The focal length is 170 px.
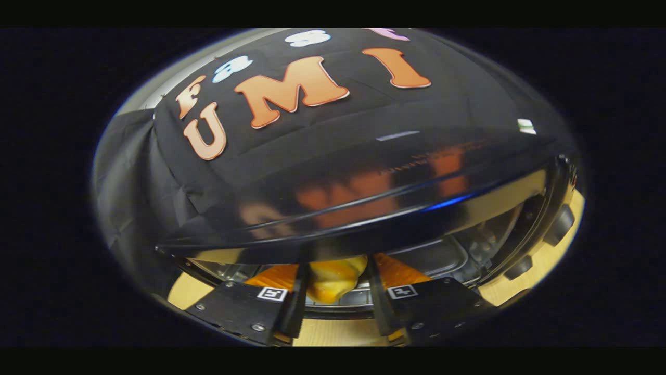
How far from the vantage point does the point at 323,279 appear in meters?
0.109

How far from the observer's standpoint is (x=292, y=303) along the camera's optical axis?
68mm

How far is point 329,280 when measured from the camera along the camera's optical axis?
0.356ft

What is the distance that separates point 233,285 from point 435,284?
0.355ft

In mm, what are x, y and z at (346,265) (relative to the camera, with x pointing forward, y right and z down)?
(117, 7, 61)

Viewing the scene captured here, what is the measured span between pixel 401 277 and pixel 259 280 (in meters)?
0.088

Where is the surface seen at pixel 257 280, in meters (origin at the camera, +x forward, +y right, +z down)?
(0.086, -0.051, 0.063)

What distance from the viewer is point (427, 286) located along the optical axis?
66mm

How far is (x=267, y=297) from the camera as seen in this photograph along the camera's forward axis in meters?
0.062

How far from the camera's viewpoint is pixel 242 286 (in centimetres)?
6.8

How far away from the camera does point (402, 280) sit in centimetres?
8.4

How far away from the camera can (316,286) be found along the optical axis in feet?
0.357

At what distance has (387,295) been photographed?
0.220ft

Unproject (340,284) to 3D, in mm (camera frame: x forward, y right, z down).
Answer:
(108, 2, 74)
